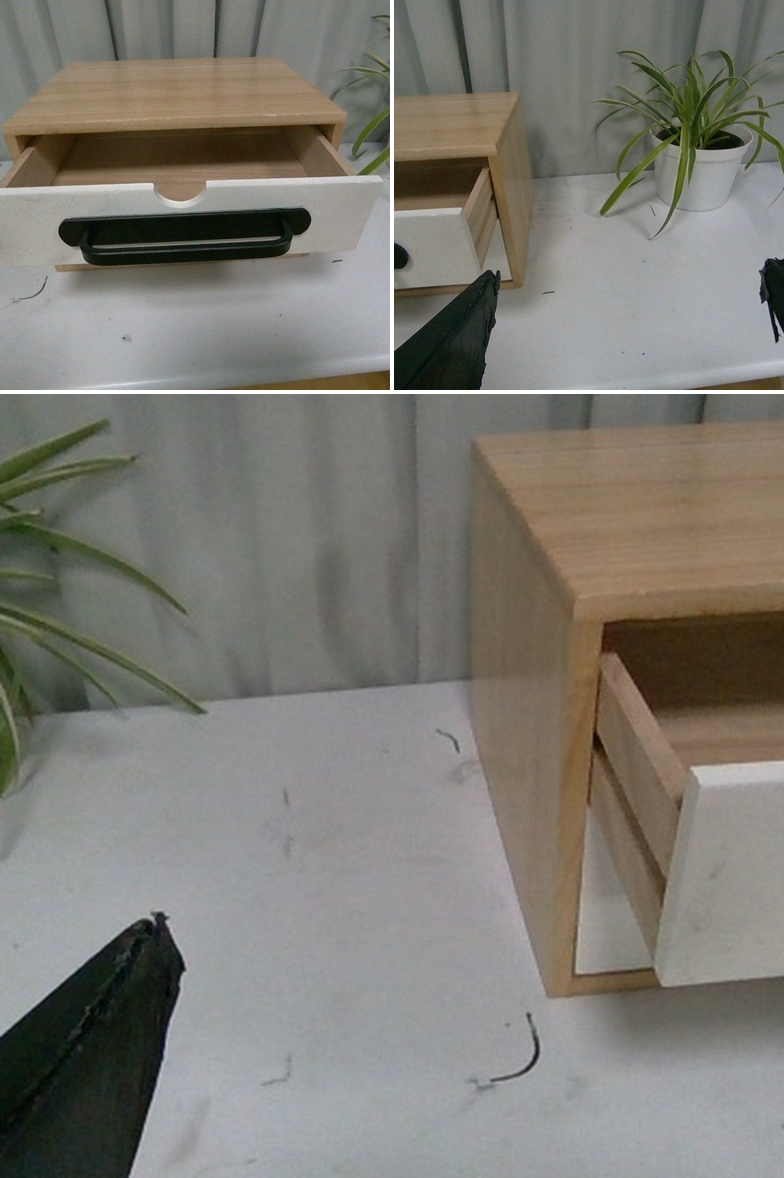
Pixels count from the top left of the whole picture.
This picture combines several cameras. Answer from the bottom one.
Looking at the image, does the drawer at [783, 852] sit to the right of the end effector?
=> Yep.
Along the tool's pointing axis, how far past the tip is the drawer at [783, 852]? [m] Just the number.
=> 0.114
